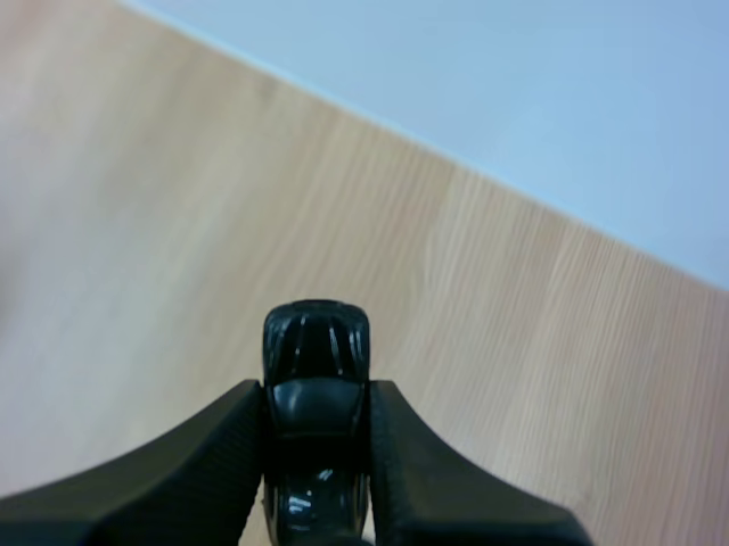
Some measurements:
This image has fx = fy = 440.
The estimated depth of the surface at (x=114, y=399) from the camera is 0.23 metres.
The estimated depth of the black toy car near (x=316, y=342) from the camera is 0.11 metres.
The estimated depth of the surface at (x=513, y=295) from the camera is 0.28 metres.
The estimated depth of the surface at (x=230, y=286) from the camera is 0.25 metres.
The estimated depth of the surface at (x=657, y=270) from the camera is 0.30 metres.
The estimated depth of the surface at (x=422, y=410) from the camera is 0.25 metres.
